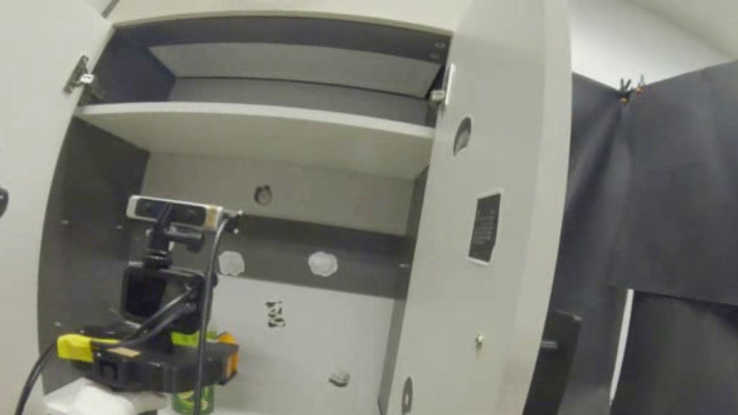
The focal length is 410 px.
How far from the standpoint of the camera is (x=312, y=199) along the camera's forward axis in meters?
0.69

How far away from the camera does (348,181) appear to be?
701mm

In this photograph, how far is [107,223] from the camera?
1.915 ft

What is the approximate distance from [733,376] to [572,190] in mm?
676

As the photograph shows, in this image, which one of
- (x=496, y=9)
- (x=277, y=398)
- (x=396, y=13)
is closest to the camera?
(x=496, y=9)

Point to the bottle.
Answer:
(195, 400)

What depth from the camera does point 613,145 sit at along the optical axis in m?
1.03

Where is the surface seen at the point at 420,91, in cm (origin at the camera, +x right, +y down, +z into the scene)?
(8.5, -23.9, 69.1)

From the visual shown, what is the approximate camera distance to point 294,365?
2.099 ft

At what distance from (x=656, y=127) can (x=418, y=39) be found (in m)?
0.84

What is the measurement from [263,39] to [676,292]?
1.01m

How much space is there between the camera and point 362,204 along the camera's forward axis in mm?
696

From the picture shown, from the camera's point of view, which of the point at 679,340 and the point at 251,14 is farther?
the point at 679,340

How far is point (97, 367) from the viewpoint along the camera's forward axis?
237 millimetres

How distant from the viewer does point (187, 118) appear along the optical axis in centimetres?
47.7

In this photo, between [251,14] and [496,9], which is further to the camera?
[251,14]

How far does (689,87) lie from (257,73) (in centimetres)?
108.2

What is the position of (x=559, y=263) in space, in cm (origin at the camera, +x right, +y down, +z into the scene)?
(49.6, 14.7, 96.0)
